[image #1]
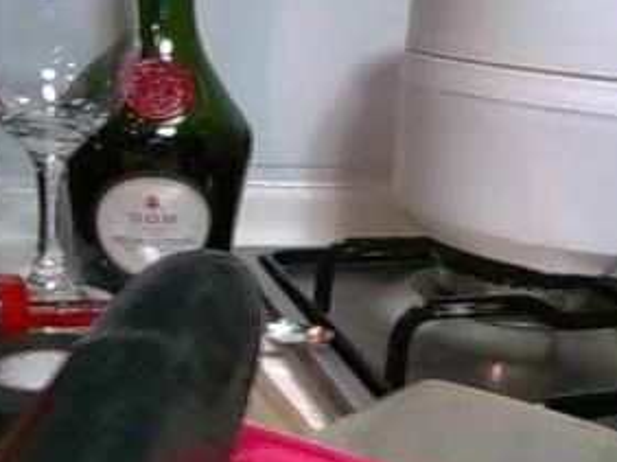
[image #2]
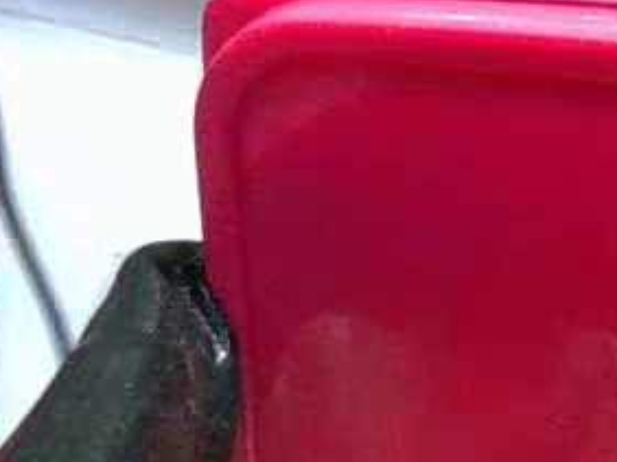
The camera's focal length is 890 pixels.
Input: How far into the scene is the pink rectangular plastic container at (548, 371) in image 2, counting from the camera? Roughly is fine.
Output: 3 in.
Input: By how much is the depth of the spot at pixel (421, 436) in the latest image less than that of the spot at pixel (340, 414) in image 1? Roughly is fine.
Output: 10 in.
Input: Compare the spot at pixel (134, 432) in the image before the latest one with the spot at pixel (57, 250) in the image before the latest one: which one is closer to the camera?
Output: The spot at pixel (134, 432) in the image before the latest one.
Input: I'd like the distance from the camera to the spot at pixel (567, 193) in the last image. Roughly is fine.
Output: 3 in.
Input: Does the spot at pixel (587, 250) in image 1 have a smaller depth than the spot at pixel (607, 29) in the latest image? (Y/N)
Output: N.
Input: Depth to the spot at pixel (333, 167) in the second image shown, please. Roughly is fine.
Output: 3 in.
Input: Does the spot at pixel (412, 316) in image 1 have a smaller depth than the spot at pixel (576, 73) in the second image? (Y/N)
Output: N.
